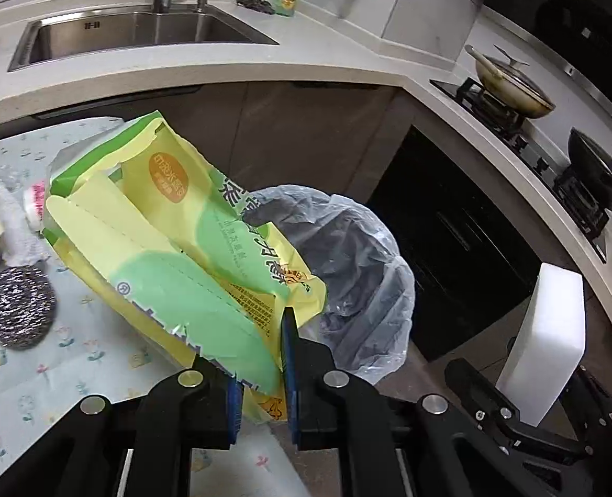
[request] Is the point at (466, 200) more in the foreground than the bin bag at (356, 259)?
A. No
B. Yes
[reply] A
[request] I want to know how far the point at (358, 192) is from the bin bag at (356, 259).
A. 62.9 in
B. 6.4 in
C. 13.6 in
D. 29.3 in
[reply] D
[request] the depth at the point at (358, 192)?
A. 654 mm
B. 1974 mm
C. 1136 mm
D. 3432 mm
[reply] C
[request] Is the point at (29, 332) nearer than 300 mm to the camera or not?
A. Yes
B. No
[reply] A
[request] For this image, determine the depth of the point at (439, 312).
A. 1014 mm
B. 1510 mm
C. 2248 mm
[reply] A
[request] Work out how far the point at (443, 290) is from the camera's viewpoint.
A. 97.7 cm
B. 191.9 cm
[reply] A
